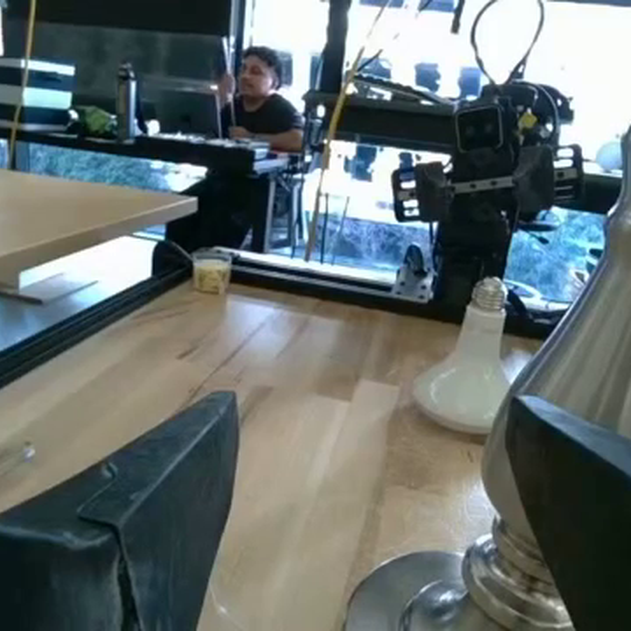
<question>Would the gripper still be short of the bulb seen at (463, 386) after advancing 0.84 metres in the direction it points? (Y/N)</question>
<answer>N.</answer>
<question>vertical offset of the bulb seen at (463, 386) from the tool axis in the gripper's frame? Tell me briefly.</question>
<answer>Move 0.166 metres down.</answer>
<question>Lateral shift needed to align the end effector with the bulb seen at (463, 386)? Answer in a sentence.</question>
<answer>Relative to the jaws, the side-to-side position of the bulb seen at (463, 386) is 0.125 metres to the right.</answer>
